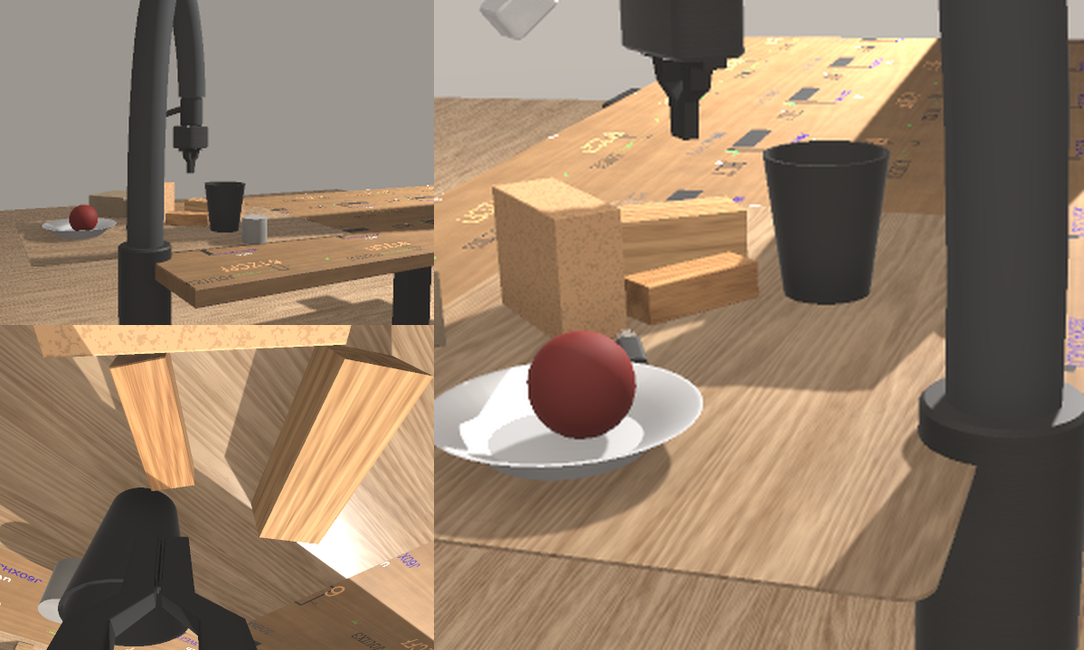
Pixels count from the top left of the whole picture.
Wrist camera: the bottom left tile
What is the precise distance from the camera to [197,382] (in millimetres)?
195

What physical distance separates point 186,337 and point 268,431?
13.2cm

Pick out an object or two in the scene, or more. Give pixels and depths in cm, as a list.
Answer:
- cup (113, 559): 17.4 cm
- block (154, 417): 18.0 cm

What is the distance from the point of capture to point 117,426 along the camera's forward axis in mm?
210

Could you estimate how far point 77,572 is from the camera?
179mm

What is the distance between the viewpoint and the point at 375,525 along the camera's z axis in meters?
0.30

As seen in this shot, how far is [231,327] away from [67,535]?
0.26 m

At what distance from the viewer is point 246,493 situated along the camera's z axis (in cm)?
26.0

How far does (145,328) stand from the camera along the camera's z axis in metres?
0.10

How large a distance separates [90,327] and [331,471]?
16.3 cm

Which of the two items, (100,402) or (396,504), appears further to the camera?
(396,504)

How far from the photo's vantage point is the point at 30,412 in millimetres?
197

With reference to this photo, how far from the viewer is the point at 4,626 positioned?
0.38m

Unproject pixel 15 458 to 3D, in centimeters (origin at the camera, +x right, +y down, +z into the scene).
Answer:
(-16.0, -2.3, 21.9)

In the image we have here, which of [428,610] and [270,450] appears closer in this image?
[270,450]

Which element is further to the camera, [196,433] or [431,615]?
[431,615]

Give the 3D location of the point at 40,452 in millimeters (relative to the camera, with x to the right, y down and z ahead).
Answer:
(-138, -27, 218)

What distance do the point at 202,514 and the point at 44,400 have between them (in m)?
0.16
